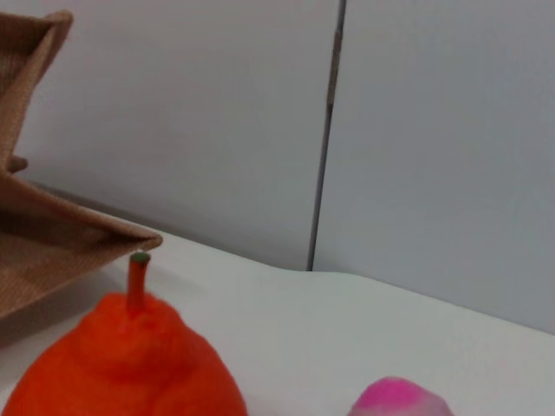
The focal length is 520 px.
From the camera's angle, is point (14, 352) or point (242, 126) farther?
point (242, 126)

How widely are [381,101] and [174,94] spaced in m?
0.162

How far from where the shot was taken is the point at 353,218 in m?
0.357

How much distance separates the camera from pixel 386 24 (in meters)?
0.309

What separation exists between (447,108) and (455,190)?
50 mm

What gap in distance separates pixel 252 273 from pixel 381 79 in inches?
5.98

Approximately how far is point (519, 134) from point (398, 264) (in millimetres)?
113

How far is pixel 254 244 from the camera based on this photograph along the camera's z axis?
0.414m

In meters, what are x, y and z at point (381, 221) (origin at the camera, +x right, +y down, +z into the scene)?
(0.065, 0.008, 0.348)

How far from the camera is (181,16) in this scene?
0.367m

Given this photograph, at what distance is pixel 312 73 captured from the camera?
1.087 feet

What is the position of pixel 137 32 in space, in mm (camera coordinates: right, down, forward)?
(-108, -131, 392)

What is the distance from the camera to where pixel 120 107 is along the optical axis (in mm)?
427

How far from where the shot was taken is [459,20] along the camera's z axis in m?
0.297

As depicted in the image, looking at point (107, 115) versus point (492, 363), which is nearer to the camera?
point (492, 363)

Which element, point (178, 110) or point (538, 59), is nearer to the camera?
point (538, 59)

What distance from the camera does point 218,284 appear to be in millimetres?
340

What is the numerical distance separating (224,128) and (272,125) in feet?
0.143

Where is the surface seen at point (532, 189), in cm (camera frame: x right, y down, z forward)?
(14.4, -1.2, 30.7)

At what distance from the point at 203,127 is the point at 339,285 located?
0.508 ft

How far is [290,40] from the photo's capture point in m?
0.331
